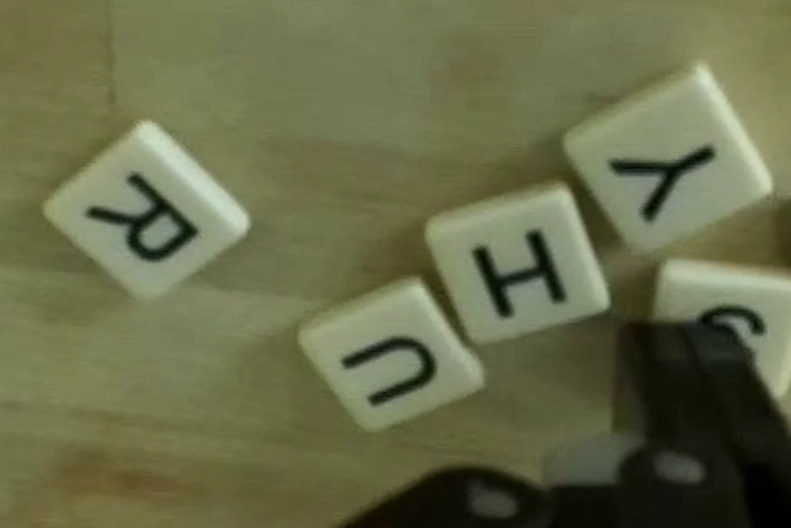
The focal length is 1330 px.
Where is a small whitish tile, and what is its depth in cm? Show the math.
Pixel: (142, 211)
Endpoints: (93, 159), (201, 267)
Size in the image = √((201 - 93)² + (267 - 159)²) = 153 px
Actual size ≈ 1.9 cm
Depth = focal length · actual size / size in the image = 1330 · 1.9 / 153 = 16.5 cm
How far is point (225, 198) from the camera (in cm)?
16.3
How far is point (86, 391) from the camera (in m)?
0.185
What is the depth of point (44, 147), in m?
0.164
